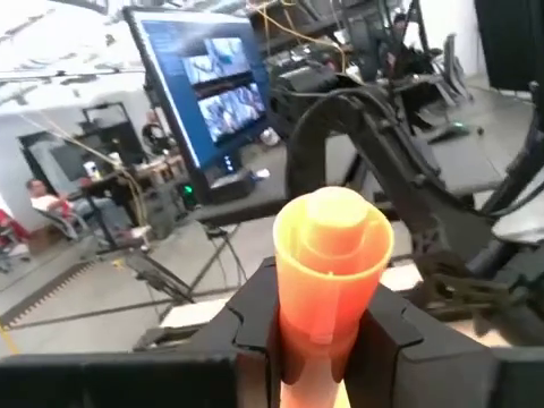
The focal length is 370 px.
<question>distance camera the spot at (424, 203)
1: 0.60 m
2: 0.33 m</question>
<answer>2</answer>
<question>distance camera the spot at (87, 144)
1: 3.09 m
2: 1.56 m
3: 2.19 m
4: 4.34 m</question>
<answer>4</answer>
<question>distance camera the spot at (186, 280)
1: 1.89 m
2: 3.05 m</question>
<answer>2</answer>
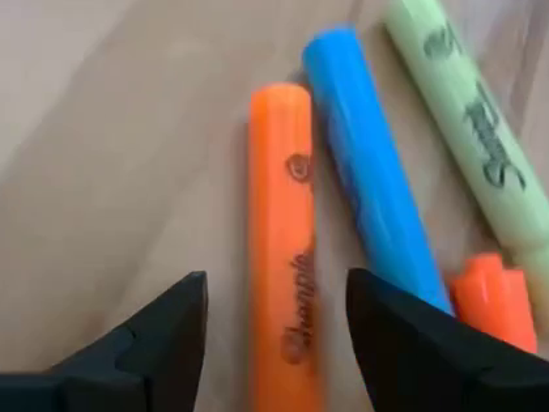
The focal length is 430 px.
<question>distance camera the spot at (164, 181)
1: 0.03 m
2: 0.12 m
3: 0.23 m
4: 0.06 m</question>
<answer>2</answer>
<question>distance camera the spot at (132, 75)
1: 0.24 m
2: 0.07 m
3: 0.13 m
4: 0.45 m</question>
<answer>3</answer>
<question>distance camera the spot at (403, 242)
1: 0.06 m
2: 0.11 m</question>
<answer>2</answer>
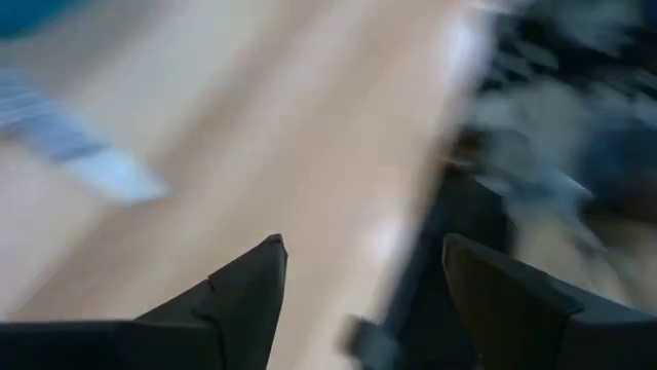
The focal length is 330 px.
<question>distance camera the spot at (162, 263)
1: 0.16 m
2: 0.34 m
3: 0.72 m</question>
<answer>1</answer>
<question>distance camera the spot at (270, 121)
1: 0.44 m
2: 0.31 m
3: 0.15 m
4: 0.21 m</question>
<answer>4</answer>
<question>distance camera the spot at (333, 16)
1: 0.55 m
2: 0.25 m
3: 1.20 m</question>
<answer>2</answer>
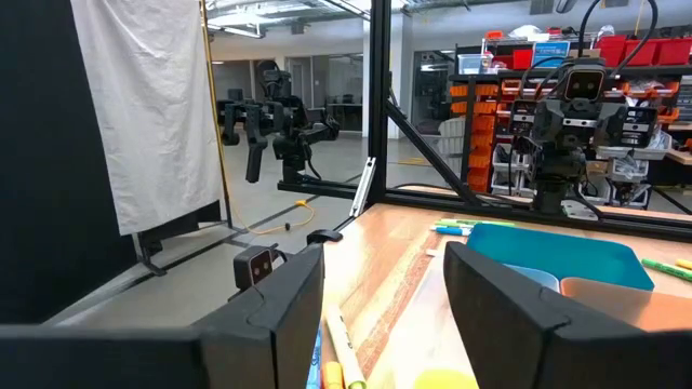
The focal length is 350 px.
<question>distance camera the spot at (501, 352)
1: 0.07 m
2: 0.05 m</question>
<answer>1</answer>
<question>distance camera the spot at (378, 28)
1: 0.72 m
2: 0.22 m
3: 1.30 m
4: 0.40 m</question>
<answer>1</answer>
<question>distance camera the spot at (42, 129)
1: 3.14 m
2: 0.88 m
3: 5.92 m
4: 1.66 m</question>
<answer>4</answer>
